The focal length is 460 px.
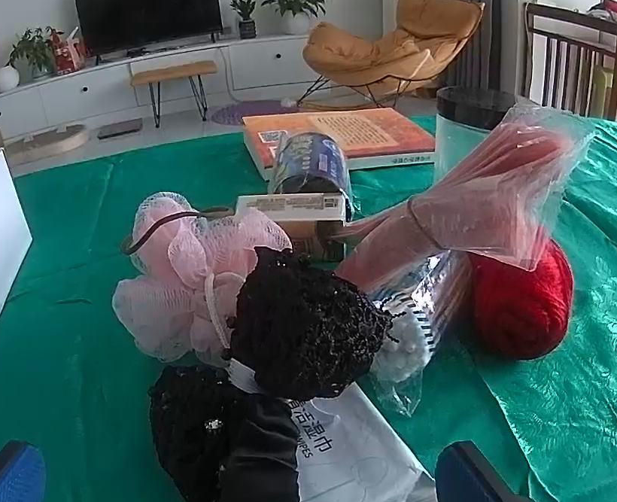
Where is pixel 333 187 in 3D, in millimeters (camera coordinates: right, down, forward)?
(20, -49, 353)

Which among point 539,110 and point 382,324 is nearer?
point 539,110

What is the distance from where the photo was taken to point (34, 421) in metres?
0.216

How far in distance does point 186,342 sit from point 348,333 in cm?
8.7

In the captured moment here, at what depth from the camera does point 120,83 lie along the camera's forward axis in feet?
8.175

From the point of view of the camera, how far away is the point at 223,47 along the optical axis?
2.560 metres

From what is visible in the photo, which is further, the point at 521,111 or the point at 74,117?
the point at 74,117

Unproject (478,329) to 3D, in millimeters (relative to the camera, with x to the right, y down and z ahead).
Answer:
(101, 43, 259)

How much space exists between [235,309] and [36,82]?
291.2cm

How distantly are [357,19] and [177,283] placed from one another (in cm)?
301.0

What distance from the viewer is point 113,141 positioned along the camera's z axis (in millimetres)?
2339

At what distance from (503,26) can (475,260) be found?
2.565 metres

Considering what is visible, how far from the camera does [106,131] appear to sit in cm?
249.7

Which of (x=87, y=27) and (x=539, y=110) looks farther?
(x=87, y=27)

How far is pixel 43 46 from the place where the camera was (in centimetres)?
234.4

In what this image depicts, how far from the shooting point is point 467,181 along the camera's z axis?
0.162m

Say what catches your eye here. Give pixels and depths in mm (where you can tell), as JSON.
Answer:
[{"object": "black mesh ball", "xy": [308, 328]}, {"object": "red yarn skein", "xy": [524, 305], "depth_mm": 232}, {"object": "pink bath pouf", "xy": [185, 277], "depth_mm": 211}, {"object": "green tablecloth", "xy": [607, 395], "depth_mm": 227}]

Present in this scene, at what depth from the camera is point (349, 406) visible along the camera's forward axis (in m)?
0.209
